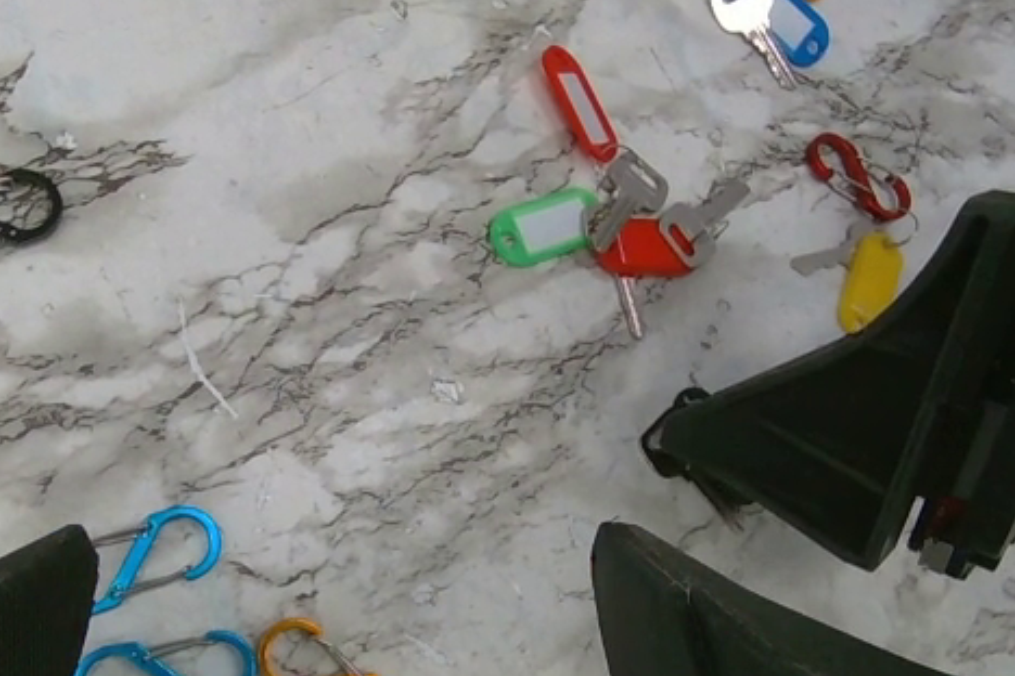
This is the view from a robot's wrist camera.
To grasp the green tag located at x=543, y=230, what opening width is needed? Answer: approximately 2.2 centimetres
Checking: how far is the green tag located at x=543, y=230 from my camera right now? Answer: approximately 30.9 centimetres
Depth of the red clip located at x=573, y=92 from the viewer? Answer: approximately 32.0 centimetres
